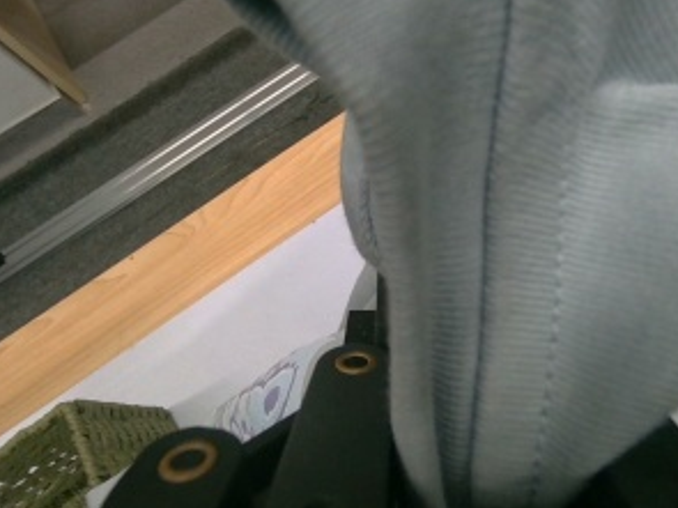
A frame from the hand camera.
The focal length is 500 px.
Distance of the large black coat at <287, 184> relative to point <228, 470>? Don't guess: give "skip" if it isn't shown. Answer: skip
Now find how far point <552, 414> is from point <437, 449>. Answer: About 15 millimeters.
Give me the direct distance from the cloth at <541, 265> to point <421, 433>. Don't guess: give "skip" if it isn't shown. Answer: About 26 millimeters, straight-line.
